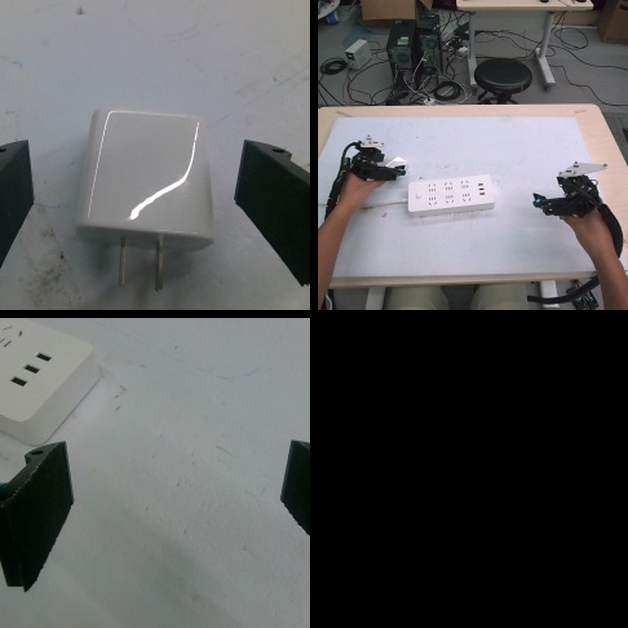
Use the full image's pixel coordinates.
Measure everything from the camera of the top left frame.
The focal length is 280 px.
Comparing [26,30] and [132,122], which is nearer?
[132,122]

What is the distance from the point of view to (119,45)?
0.168 metres

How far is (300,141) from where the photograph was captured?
15.3cm

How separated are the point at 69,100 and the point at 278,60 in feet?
0.416

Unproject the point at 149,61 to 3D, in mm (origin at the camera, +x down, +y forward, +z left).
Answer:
(-55, 165, 4)

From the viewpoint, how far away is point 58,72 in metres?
0.150

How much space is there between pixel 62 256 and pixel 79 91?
0.279 ft

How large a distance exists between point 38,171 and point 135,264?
58 millimetres

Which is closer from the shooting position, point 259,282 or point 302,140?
point 259,282

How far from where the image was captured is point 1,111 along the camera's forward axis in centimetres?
13.3

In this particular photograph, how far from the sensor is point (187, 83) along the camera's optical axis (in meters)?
0.161

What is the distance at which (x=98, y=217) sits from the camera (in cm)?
8.9

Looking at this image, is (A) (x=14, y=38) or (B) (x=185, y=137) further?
(A) (x=14, y=38)

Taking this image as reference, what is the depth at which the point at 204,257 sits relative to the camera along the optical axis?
0.383 feet

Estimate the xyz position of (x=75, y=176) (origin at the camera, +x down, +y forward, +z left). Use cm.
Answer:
(1.0, 12.3, 3.6)

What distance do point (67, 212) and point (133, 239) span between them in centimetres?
3.4

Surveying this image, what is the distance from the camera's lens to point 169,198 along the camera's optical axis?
9.6 centimetres

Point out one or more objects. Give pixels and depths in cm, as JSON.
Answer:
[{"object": "white wall charger", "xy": [146, 177], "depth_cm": 9.8}]
